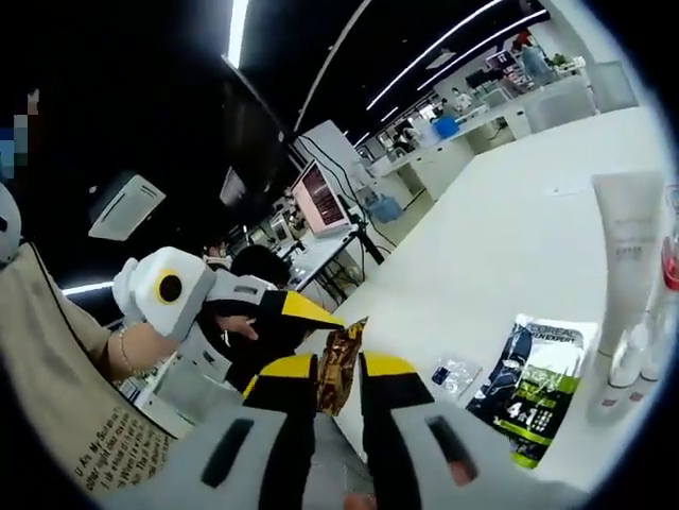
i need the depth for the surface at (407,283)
about 18.9 in

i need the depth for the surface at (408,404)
about 2.7 in

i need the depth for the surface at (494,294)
about 10.5 in

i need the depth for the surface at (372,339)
about 15.6 in

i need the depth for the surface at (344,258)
about 91.9 in

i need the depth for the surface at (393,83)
about 148.1 in

